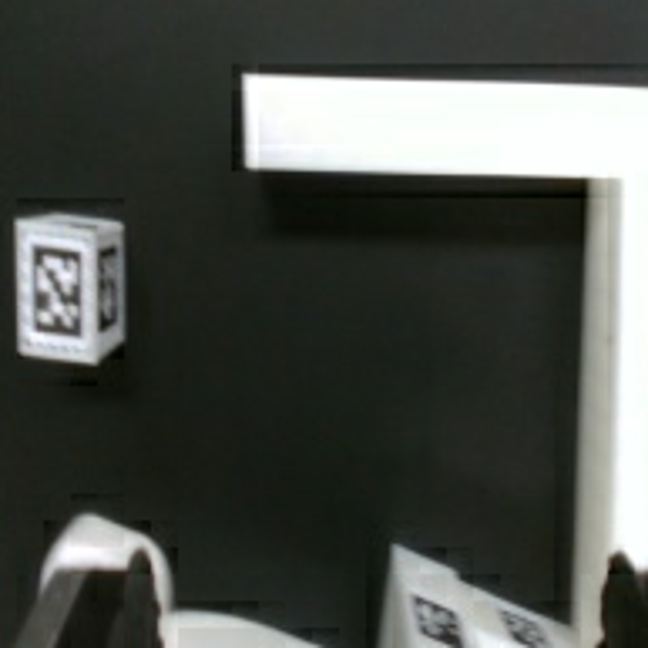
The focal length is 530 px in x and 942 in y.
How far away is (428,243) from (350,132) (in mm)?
54

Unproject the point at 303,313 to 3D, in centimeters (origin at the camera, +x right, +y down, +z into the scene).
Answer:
(-0.9, -0.3, 24.6)

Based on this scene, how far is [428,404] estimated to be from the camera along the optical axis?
9.77 inches

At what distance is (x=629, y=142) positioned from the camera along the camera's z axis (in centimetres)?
20.8

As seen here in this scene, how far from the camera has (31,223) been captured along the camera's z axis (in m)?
0.216

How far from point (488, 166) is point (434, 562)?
0.362ft

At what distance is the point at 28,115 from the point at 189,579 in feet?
0.458

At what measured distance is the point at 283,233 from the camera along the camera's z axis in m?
0.243

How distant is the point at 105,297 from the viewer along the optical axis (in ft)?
0.758

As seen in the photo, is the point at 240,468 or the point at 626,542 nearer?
the point at 626,542

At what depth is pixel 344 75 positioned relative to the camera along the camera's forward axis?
237 mm

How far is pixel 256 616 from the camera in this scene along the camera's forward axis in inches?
10.23

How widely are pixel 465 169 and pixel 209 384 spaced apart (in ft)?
0.419

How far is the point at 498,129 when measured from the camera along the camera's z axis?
20.9 centimetres

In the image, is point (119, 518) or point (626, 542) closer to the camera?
point (626, 542)

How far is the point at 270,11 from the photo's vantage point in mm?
235

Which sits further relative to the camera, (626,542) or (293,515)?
(293,515)

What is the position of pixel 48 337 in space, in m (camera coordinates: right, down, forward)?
(-0.111, 0.003, 0.221)

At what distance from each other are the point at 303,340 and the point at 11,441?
0.140 metres

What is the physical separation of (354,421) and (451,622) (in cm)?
6.6

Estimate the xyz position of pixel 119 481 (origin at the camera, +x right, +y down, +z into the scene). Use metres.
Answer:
(-0.097, 0.042, 0.256)
